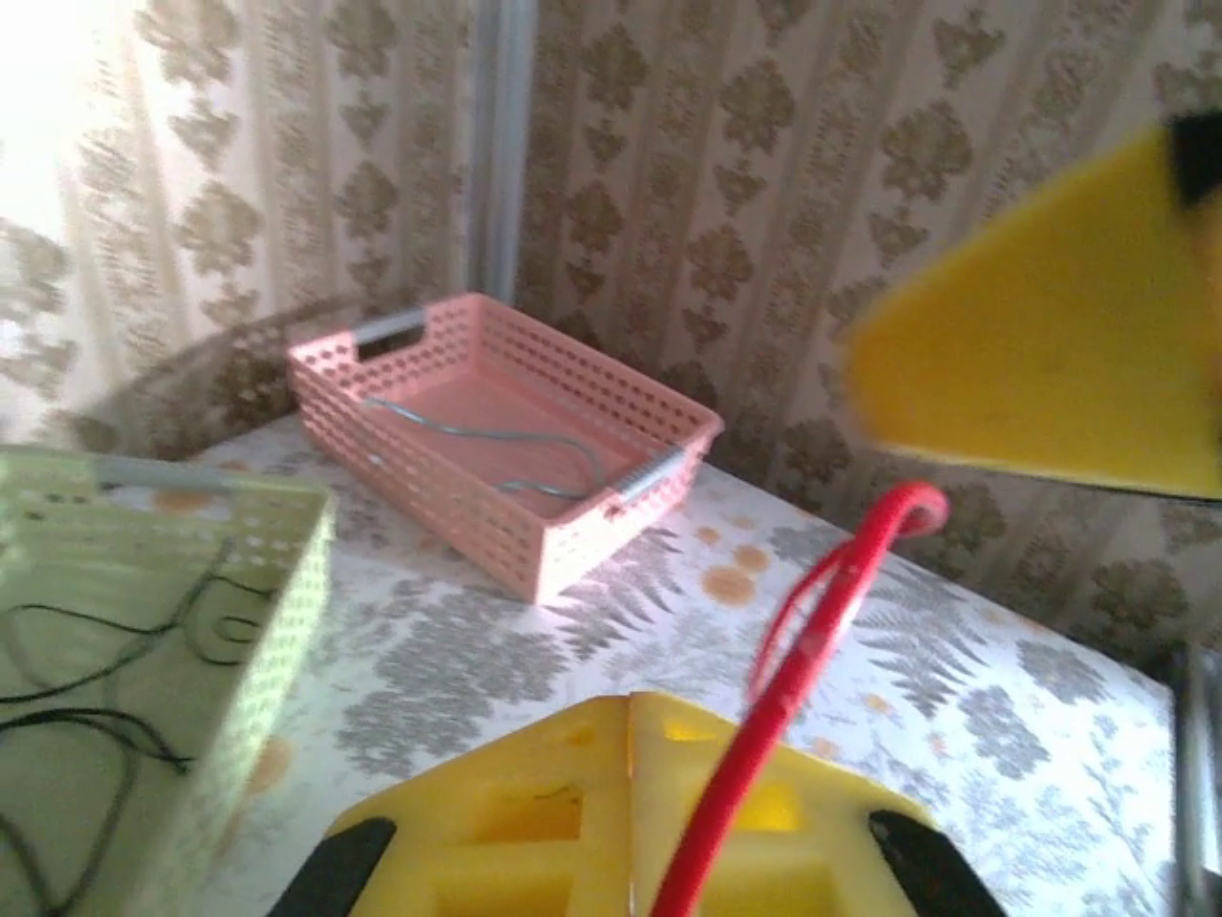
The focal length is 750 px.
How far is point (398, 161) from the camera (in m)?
0.67
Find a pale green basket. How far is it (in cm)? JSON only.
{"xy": [86, 545], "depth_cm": 46.6}
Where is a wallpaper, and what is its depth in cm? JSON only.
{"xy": [745, 163], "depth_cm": 62.9}
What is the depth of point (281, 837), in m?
0.36
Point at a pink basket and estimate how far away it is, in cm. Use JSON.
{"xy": [464, 362], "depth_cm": 73.9}
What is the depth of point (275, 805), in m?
0.37
